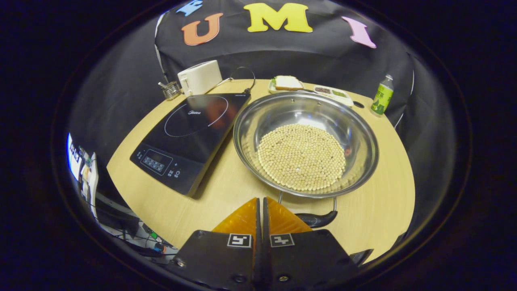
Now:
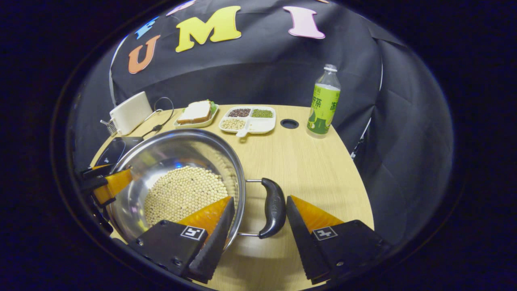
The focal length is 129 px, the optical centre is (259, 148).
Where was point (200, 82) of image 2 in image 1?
[276, 61]
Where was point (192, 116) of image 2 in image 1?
[289, 85]
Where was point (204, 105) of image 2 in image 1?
[293, 79]
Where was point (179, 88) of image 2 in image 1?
[252, 63]
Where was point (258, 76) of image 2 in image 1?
[327, 65]
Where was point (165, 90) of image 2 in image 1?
[235, 63]
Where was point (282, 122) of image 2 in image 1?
[353, 102]
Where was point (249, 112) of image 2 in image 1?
[330, 91]
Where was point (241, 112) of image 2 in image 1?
[324, 90]
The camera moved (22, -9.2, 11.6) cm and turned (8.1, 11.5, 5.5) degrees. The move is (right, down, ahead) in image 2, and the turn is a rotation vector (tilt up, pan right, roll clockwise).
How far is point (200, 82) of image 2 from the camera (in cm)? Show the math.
In image 1: (276, 61)
Lens distortion: too large to triangulate
Depth ≈ 53.5 cm
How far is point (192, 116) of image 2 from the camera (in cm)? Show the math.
In image 1: (289, 85)
Lens distortion: too large to triangulate
Depth ≈ 37.1 cm
